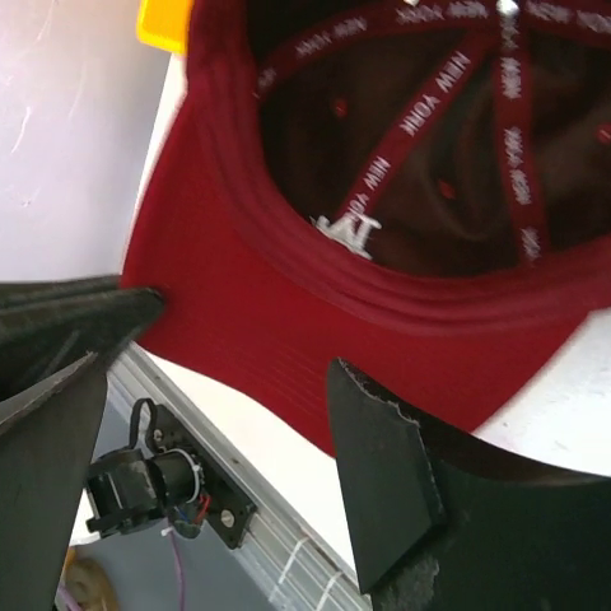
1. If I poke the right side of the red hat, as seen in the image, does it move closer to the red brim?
yes
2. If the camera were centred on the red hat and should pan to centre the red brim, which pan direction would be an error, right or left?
right
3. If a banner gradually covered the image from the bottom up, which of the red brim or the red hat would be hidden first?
the red brim
